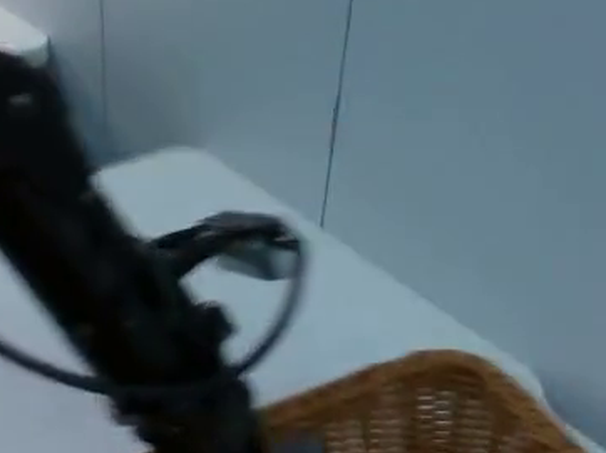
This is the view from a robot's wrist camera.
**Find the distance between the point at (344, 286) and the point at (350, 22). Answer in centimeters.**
Roughly 24.6 cm

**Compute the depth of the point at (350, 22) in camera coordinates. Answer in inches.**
Roughly 36.4 in

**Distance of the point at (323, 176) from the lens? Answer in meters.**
Roughly 1.027 m

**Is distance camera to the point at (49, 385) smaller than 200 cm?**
Yep

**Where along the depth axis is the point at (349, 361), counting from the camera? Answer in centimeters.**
Roughly 87.0 cm

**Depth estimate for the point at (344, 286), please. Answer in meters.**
Roughly 0.965 m

